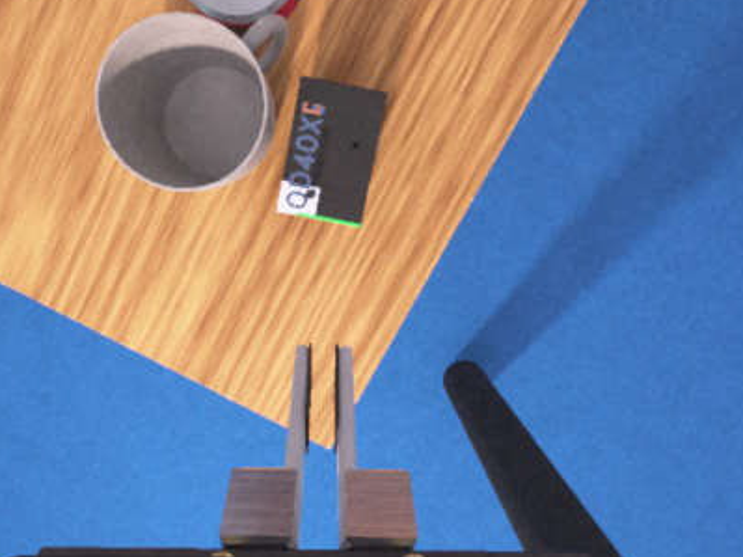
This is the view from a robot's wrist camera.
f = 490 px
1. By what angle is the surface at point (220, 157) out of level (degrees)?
0°
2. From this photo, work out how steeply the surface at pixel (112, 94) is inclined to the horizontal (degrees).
88°
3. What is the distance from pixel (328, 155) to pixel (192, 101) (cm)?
12 cm
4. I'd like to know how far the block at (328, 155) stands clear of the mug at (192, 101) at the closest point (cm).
1 cm
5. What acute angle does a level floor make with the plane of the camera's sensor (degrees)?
11°
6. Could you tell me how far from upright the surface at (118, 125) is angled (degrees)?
2°
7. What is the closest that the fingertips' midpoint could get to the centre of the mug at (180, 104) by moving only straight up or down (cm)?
13 cm
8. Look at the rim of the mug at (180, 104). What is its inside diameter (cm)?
9 cm
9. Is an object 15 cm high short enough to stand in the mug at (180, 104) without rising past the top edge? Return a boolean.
False
